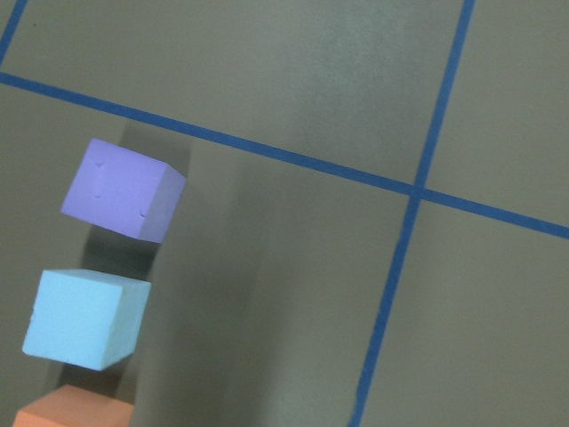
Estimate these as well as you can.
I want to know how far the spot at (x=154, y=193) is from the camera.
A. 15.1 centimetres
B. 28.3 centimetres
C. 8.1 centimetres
B
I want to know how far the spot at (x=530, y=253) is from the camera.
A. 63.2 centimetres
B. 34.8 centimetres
B
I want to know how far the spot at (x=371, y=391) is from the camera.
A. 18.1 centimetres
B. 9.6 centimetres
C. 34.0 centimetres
C
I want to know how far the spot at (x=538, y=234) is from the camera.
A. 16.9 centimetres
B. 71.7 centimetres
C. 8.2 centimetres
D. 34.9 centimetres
D
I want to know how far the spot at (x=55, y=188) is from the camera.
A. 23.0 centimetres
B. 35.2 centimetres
B
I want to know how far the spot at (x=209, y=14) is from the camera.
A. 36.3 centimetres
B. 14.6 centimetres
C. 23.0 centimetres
A
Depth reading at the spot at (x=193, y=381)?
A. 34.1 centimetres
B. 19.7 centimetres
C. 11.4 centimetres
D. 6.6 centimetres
A
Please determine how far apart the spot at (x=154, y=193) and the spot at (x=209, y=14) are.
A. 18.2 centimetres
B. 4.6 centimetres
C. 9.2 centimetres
A
